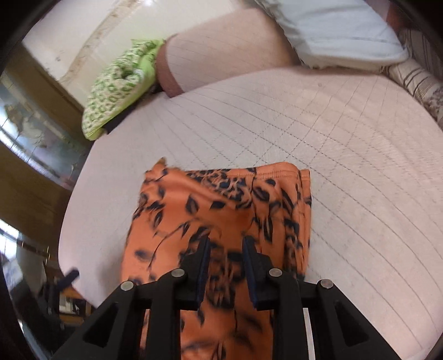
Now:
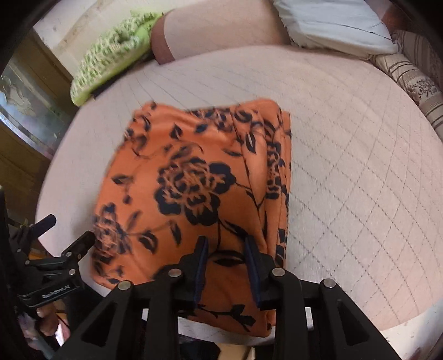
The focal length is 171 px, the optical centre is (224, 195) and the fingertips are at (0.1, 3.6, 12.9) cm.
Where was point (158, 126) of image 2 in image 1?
[172, 194]
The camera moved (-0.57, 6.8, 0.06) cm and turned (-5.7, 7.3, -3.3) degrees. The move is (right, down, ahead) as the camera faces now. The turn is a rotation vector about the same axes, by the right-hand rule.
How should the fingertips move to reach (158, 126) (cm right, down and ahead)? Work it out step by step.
Same point in image 1: (172, 194)
Lens distortion: too large to triangulate
Depth by eye ≈ 21.4 cm
Right of the camera ≈ -9.3 cm
Down from the camera ≈ -9.7 cm
Offset = (right, down, depth) - fingertips = (-9.3, -9.7, 21.4) - (0.1, 3.6, 12.9) = (-9.4, -13.3, 8.5) cm
Would closing now pinch that exact spot? no
